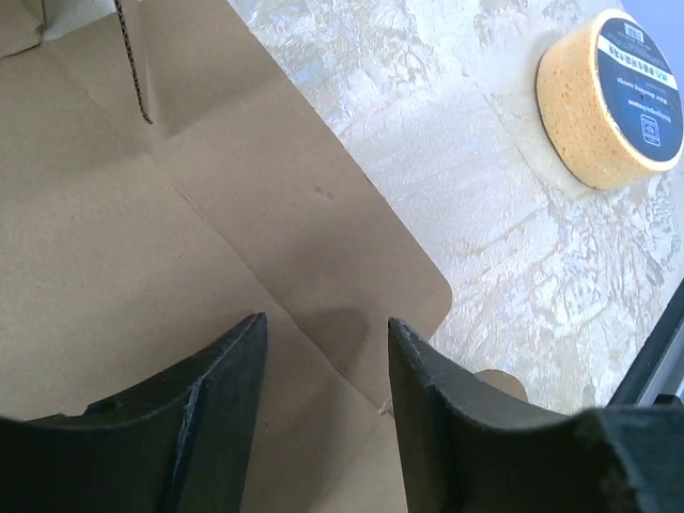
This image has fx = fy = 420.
[request] how far r the fingers from the tape roll
Use mm. Answer in JSON.
[reply] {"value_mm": 214}
